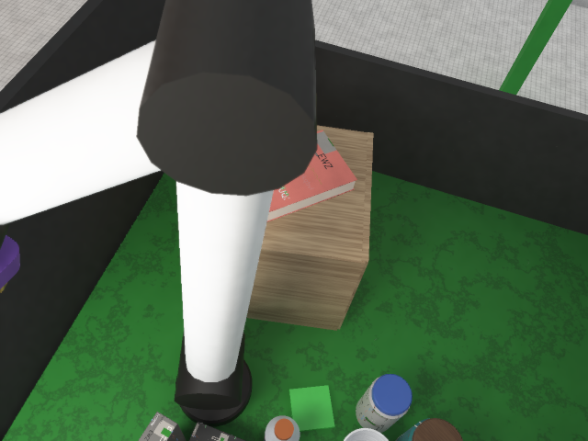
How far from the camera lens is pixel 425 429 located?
2.589ft

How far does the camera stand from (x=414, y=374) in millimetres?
981

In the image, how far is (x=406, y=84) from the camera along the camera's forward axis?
40.10 inches

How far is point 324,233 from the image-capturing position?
806 millimetres

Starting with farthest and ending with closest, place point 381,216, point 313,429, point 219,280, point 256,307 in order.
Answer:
point 381,216, point 256,307, point 313,429, point 219,280

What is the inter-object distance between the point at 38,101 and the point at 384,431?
2.635ft

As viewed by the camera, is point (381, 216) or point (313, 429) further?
point (381, 216)

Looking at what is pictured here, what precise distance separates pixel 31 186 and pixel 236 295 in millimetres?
227

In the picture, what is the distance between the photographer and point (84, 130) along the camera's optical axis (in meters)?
0.325

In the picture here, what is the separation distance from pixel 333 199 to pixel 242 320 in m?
0.312

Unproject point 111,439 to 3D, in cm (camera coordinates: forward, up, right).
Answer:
(87.4, -37.7, -31.4)

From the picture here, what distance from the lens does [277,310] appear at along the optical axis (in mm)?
966

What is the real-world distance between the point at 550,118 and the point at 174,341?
0.842 meters

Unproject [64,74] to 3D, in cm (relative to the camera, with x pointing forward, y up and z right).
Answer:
(73.5, 21.1, -33.2)

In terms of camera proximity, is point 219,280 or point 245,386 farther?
point 245,386

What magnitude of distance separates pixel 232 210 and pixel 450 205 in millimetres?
932

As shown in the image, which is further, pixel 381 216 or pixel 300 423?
pixel 381 216

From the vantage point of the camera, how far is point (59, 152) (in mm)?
338

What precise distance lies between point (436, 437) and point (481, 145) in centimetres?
60.5

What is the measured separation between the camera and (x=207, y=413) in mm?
877

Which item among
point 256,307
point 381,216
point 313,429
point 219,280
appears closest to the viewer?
point 219,280

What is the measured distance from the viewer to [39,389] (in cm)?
91.0

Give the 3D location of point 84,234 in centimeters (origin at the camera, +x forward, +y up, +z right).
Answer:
(93.5, -2.6, -38.5)
